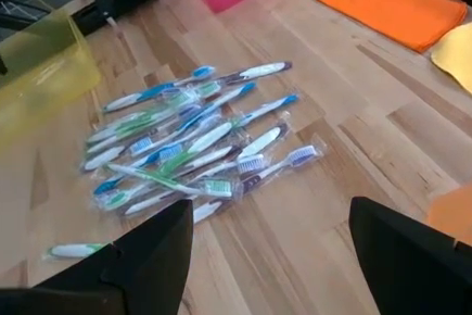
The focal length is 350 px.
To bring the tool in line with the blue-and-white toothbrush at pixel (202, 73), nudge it left.
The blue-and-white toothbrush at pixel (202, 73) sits 51.0 centimetres from the camera.
